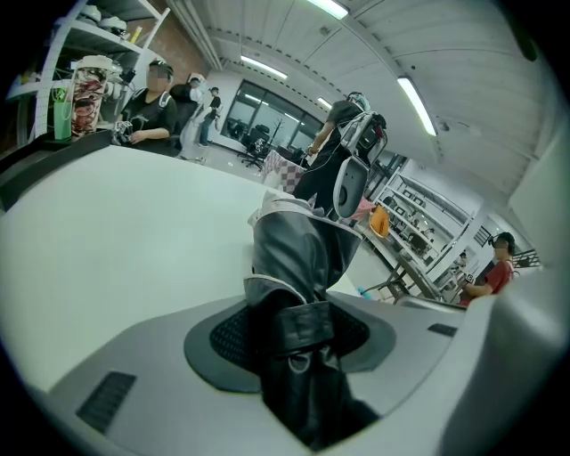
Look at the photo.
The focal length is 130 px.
Between the point at column 225, row 269 and the point at column 385, row 219, which is further from where the shot was taken?
the point at column 385, row 219

Find the distance between the point at column 370, row 243 and the camera. I need it in meters.
2.88 metres

Which is closer to where the photo was taken from, the point at column 385, row 246 or the point at column 378, row 275?
the point at column 378, row 275

What's the distance to the point at column 309, row 125 from the camera position in meters?
4.09 metres

how far away is the point at column 406, row 208 from the camera in this shot
I need it in meters.
2.43 metres

